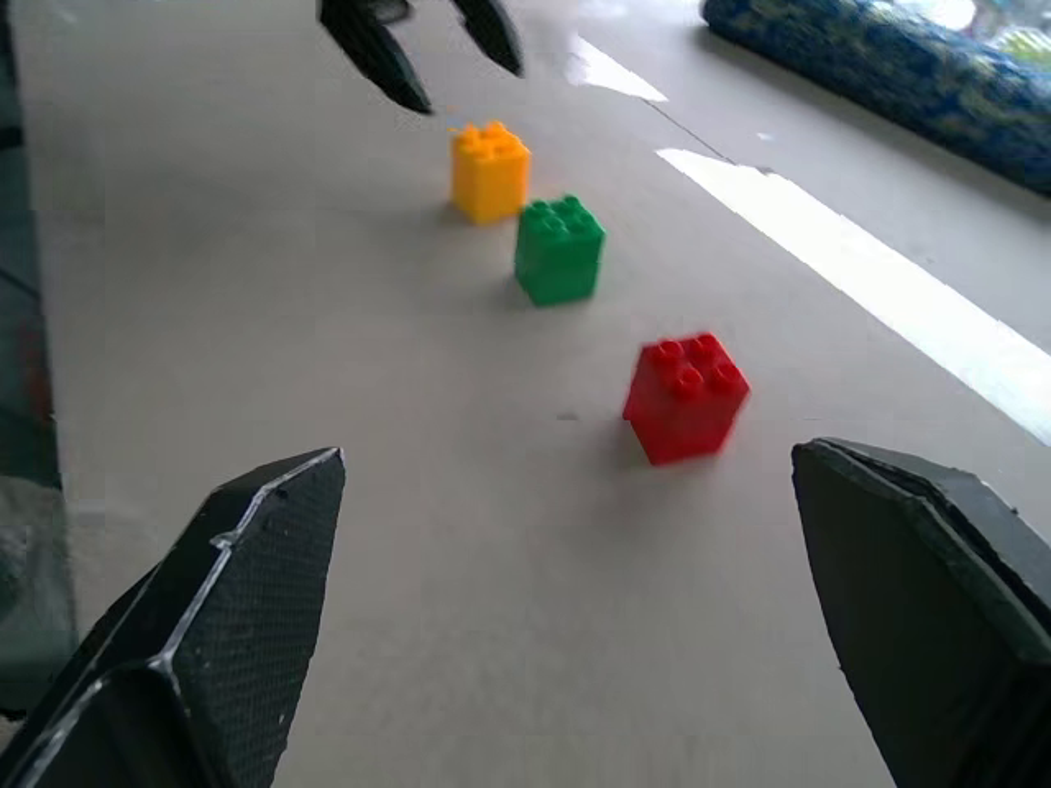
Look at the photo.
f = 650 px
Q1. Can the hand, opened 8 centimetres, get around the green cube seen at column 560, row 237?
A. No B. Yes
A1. B

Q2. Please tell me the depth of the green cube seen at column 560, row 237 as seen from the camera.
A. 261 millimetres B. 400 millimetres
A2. A

